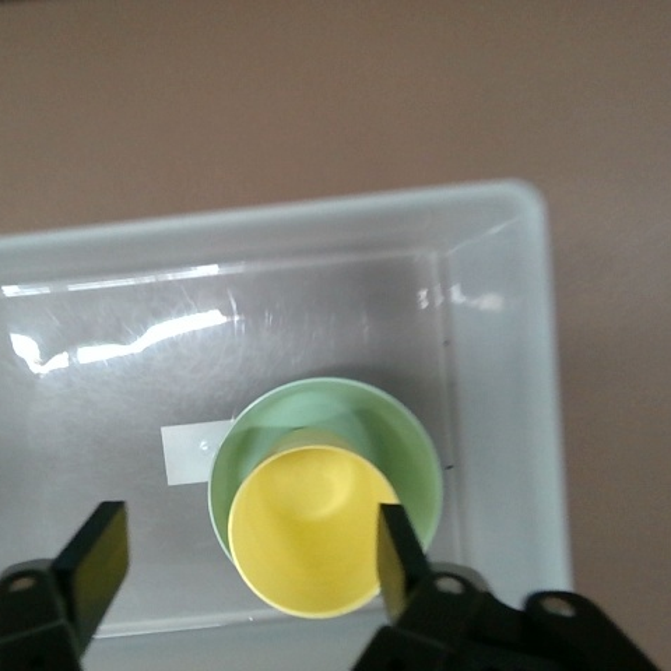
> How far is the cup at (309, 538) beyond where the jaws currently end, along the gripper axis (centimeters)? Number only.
12.9
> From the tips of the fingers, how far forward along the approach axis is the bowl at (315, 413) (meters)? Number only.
0.144
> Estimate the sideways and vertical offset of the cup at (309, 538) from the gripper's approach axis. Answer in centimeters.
2.3 to the right; 5.8 down
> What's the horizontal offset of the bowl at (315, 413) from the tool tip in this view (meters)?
0.027 to the right
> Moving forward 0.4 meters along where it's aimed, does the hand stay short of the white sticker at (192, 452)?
no
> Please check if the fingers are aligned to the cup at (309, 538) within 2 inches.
no
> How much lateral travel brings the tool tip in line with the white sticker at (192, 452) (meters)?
0.045 to the left
